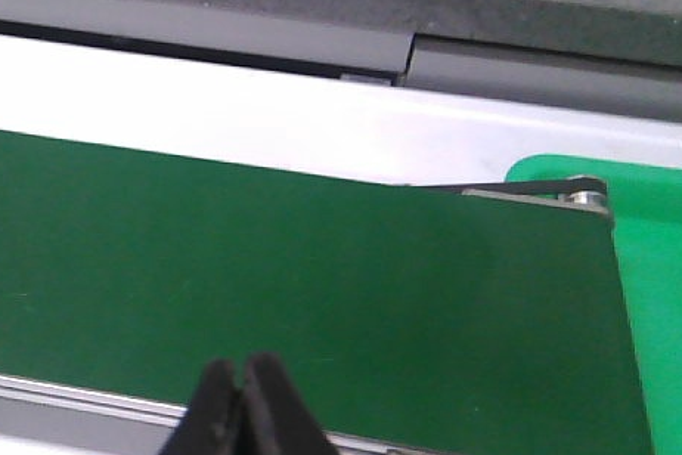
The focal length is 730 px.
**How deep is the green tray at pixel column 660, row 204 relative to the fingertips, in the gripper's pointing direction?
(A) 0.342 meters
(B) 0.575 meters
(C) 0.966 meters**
(A)

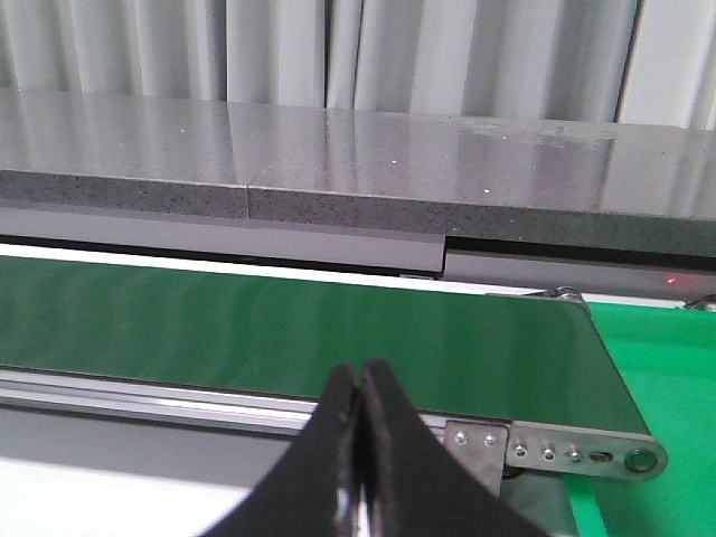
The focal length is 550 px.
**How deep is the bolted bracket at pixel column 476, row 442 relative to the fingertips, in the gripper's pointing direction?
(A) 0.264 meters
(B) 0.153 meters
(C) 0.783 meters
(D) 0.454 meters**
(B)

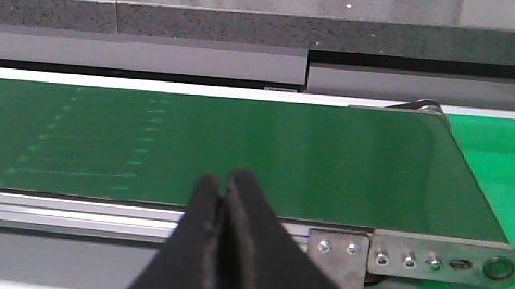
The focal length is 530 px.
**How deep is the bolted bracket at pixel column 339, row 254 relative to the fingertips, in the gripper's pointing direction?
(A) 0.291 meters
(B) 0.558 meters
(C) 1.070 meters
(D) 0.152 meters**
(D)

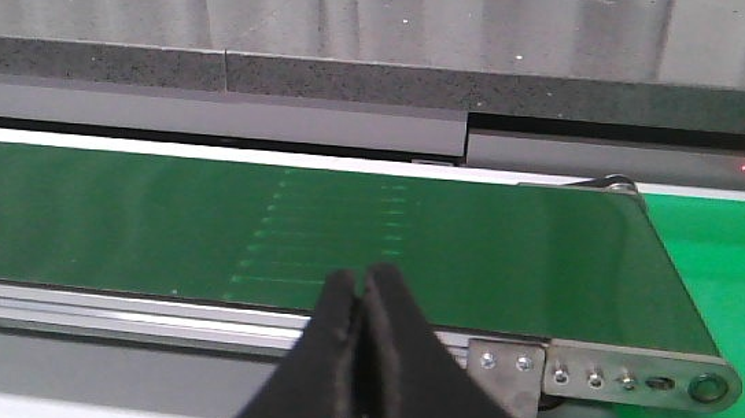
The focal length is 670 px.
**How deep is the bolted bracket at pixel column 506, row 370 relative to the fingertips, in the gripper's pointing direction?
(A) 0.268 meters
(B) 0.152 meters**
(B)

